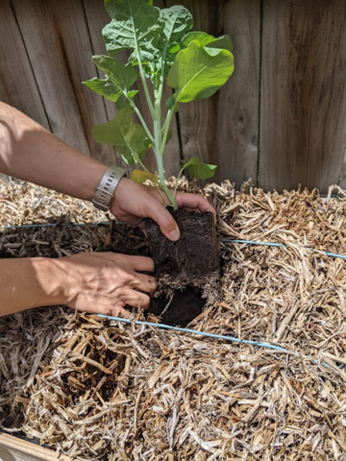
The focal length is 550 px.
Prompt: What is the depth value of the broad green leaf at pixel (199, 72), in centimeters?
Response: around 68.7 cm

Prompt: I need the actual distance from the broad green leaf at pixel (199, 72) to the planting hole at pixel (178, 306), not the on-screen one. I need it in centimeters.
Response: around 32.3 cm

Prompt: What is the Euclidean distance between the silver wristwatch at pixel (108, 187) and the spot at (170, 16), in centimeters?
Response: around 24.6 cm

